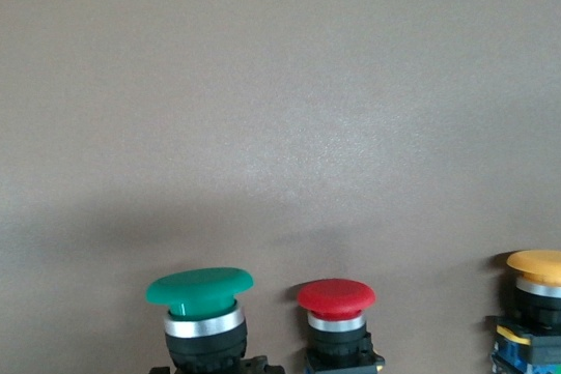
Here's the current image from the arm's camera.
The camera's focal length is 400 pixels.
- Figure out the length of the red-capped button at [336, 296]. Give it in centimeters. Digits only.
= 3.7
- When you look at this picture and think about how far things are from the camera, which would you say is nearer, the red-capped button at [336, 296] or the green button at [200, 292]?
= green button
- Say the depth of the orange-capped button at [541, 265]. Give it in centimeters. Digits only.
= 19.9
